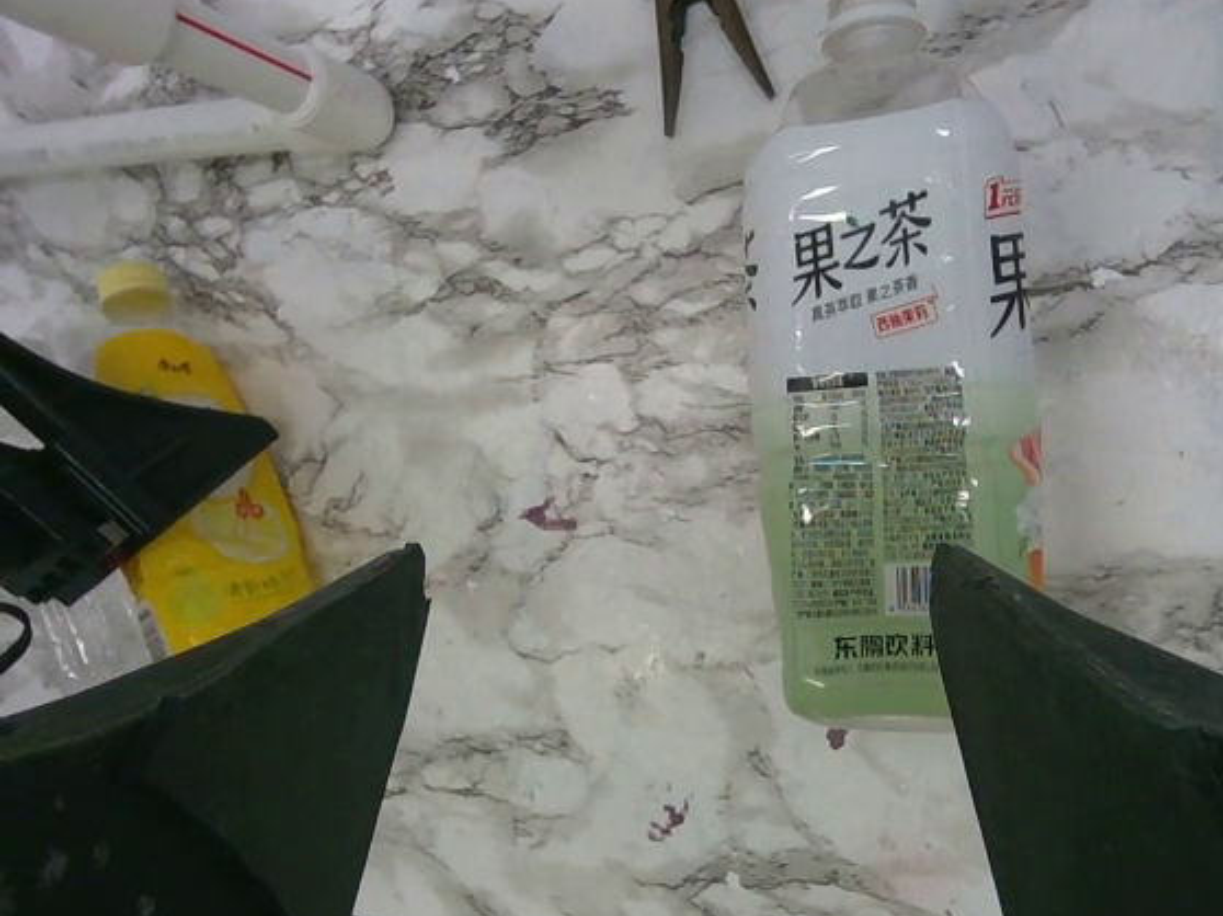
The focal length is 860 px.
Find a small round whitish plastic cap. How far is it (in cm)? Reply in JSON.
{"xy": [873, 1], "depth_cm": 26.1}
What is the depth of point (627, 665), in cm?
35.5
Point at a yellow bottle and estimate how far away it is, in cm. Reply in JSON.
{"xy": [226, 566], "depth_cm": 36.7}
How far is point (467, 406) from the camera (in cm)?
38.0
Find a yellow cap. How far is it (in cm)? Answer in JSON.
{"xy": [134, 288], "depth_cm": 43.1}
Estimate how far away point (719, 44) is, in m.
0.329
